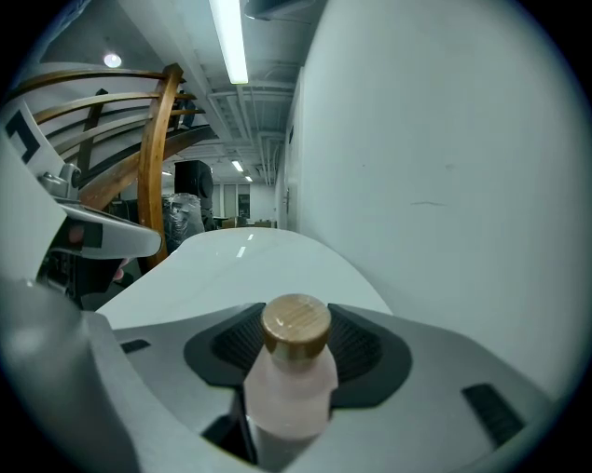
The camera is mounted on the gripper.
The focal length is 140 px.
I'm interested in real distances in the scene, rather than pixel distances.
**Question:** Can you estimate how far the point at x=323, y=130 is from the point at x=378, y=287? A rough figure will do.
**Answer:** About 61cm

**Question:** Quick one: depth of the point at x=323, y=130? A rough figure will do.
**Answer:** About 51cm

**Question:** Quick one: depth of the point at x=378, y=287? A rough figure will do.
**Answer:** About 26cm

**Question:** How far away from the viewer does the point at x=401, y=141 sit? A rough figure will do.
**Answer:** About 18cm

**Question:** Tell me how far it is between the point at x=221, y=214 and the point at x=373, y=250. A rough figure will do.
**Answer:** About 472cm

